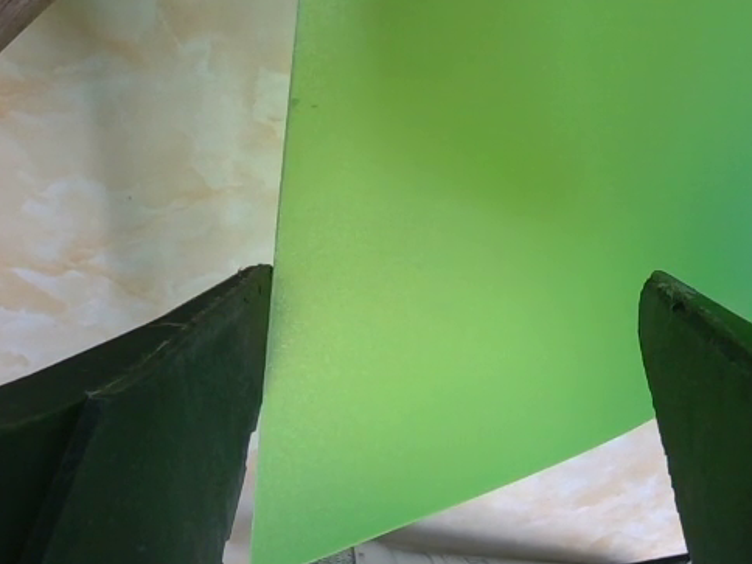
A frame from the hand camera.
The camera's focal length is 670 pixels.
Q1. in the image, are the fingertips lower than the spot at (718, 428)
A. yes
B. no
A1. B. no

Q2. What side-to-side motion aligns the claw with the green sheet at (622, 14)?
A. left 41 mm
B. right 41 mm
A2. B. right 41 mm

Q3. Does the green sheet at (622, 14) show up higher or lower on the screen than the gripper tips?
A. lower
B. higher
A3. B. higher

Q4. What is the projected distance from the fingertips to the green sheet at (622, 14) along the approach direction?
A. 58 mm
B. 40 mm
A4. A. 58 mm

